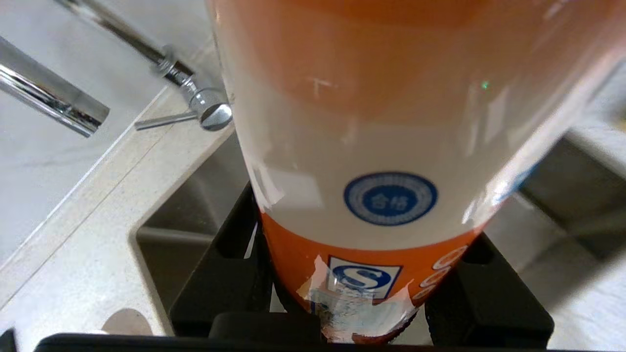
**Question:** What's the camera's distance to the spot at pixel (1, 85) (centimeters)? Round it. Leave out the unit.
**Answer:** 17

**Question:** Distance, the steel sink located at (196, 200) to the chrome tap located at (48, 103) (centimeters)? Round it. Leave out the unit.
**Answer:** 36

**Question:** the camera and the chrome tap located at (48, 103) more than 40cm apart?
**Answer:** No.

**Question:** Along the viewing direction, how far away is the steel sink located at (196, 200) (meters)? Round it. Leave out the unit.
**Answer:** 0.53

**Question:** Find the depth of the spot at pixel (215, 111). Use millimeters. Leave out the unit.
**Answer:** 414

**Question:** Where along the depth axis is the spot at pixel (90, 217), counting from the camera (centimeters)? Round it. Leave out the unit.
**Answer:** 53

